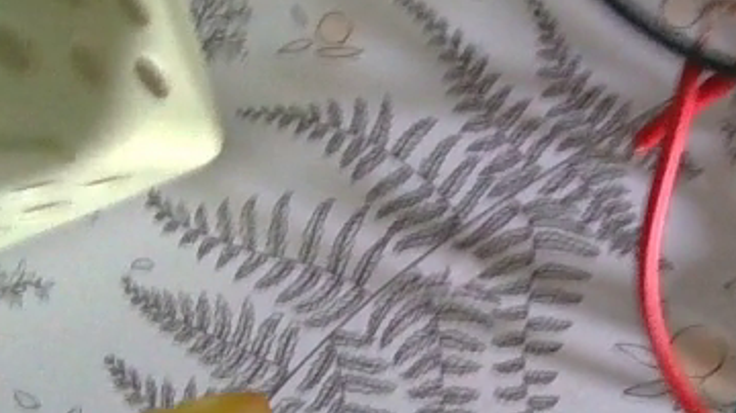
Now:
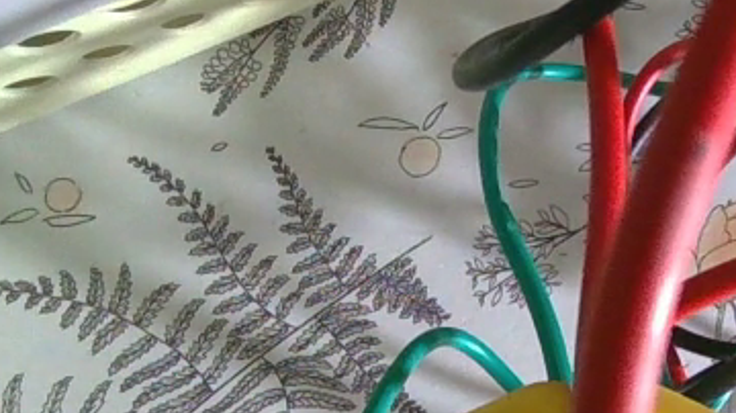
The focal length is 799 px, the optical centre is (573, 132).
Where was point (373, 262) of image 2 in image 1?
[627, 111]
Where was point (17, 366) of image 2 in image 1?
[287, 186]
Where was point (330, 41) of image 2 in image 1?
out of view
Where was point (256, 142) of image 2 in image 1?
out of view
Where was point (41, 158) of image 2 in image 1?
out of view
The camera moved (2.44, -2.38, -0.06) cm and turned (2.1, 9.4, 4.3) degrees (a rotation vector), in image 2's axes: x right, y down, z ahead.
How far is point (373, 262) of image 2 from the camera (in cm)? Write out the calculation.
Match in image 1: (627, 111)
Lens distortion: small
Corrected for the turn = (627, 111) rotated by (-2.1, -9.4, -4.3) degrees = (495, 141)
Shift in x = 495 - 373 = 122 px
Pixels from centre = 495 - 573 = -78 px
Depth = (focal length · move right - pixels from centre · move ahead) / shift = (799 · 2.44 - (-78) · (-0.06)) / 122 = (1949.56 - 4.68) / 122 = 1944.88 / 122 = 15.9 cm
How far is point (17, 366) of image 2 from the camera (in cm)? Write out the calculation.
Match in image 1: (287, 186)
Lens distortion: too large to triangulate
Depth ≈ 15.7 cm
